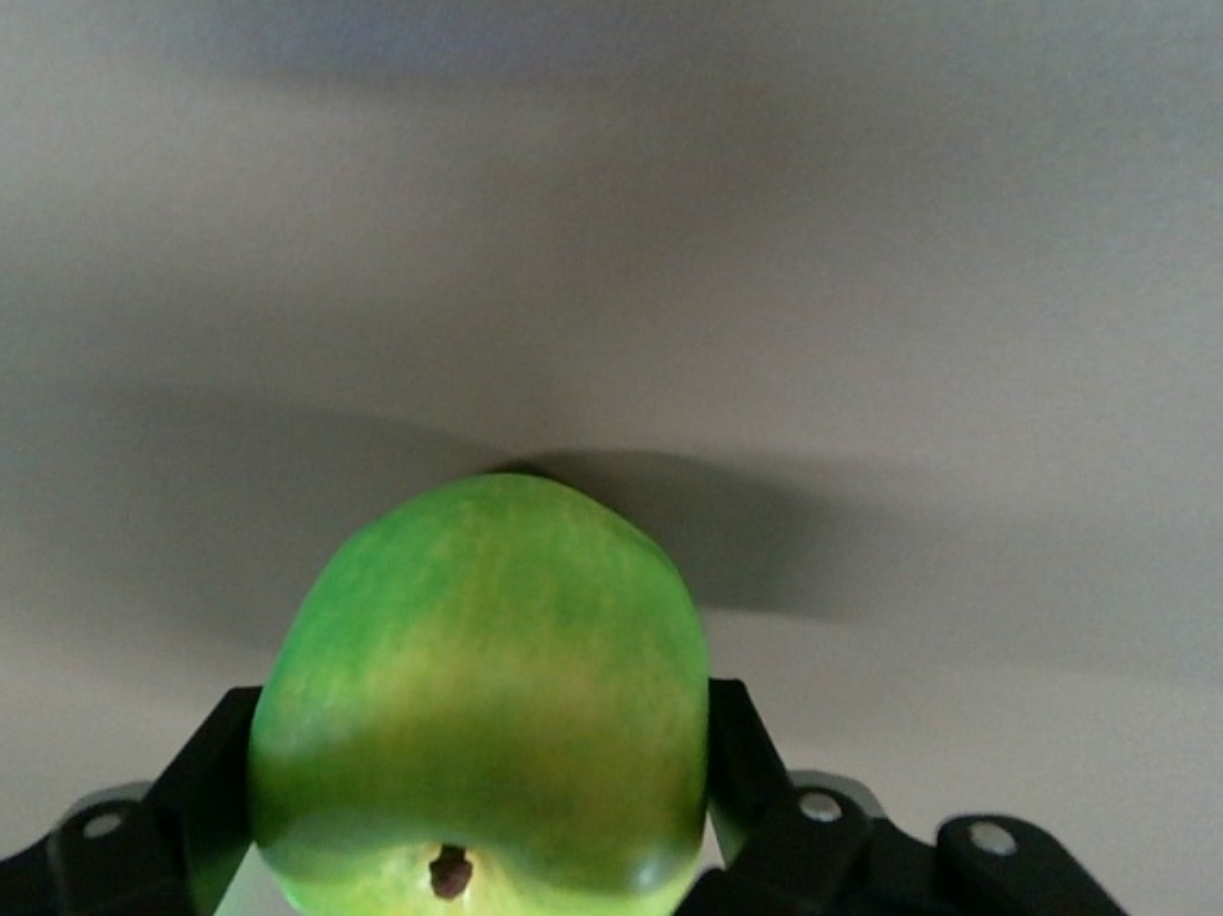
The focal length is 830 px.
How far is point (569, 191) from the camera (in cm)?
13.0
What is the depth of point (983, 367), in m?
0.132
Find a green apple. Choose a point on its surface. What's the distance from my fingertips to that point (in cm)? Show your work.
Where the fingertips would meet: at (486, 706), depth ≈ 16.4 cm
Green apple: at (481, 724), depth ≈ 11.2 cm
Ahead = object depth - fingertip depth = 11.2 - 16.4 = -5.2 cm
Right of the fingertips ≈ 0.3 cm
Down from the fingertips ≈ -1.7 cm
Total distance = sqrt(ahead^2 + right^2 + down^2) = sqrt((-5.2)^2 + 0.3^2 + (-1.7)^2) = 5.5 cm
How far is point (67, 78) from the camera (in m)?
0.136
